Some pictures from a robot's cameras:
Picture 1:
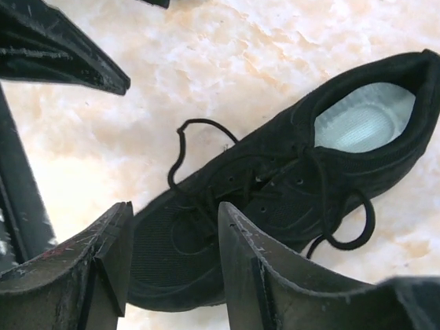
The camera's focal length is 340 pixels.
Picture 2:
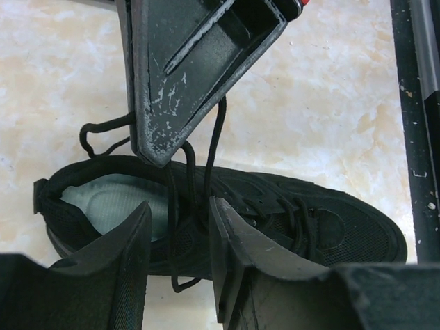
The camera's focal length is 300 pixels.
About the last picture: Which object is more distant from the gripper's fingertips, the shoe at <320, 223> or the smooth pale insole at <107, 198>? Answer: the shoe
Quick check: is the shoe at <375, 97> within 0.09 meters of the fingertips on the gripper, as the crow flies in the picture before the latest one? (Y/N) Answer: N
